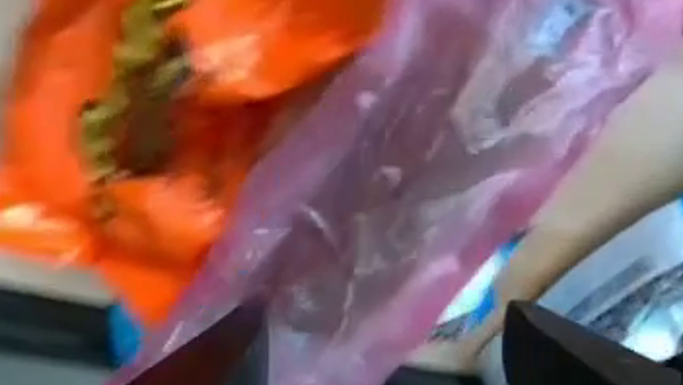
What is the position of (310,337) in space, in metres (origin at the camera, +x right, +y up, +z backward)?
(-0.006, -0.027, -0.114)

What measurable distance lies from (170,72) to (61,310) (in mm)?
75

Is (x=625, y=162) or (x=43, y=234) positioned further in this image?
(x=625, y=162)

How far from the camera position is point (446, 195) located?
10.4 cm

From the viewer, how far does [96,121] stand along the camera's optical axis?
0.330 feet

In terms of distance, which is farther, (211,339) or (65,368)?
(65,368)

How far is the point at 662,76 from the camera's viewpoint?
13.4 centimetres

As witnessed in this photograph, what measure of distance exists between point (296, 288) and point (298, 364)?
0.016m

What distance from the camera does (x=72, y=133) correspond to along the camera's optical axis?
0.333 feet

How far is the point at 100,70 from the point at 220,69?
20mm

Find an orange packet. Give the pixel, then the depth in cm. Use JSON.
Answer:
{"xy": [148, 104], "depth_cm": 9.9}

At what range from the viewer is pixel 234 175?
107mm

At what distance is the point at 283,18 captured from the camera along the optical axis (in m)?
0.092

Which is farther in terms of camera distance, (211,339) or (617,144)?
(617,144)

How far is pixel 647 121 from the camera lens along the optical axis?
0.457 feet

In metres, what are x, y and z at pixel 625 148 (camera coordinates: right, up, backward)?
(0.064, 0.010, -0.142)

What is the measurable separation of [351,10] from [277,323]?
0.182 ft

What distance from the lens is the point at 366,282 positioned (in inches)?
4.33

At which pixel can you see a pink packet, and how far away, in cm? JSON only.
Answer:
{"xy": [479, 201], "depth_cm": 10.4}
